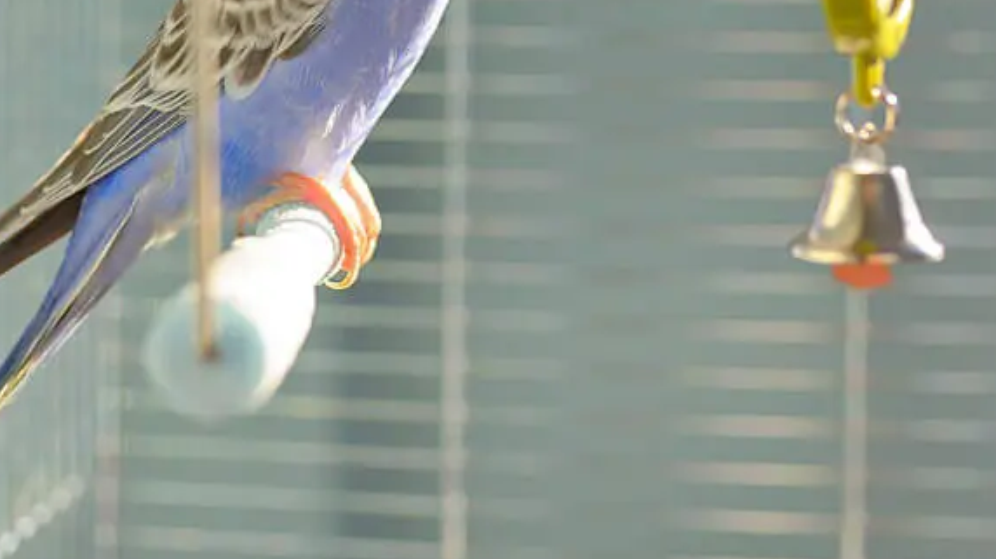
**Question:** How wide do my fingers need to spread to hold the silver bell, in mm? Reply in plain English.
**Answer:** My estimate is 22 millimeters.

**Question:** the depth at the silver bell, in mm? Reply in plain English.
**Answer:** 478 millimeters.

